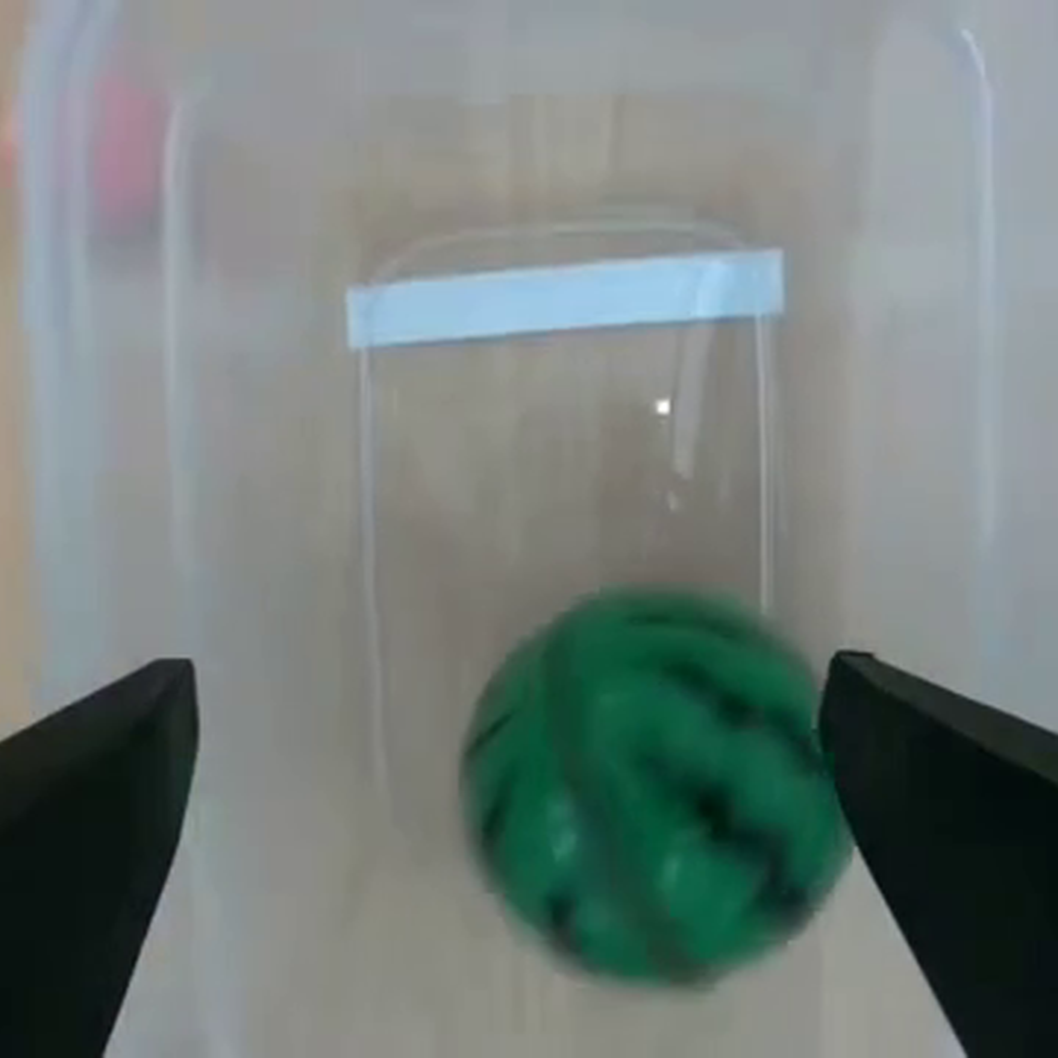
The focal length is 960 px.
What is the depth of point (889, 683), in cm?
9.6
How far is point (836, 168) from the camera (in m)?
0.174
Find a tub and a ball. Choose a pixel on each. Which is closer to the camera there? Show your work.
Tub: pixel (207, 351), depth: about 19.5 cm
Ball: pixel (653, 780), depth: about 13.7 cm
Depths: 13.7 < 19.5
Answer: ball
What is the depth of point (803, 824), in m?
0.138
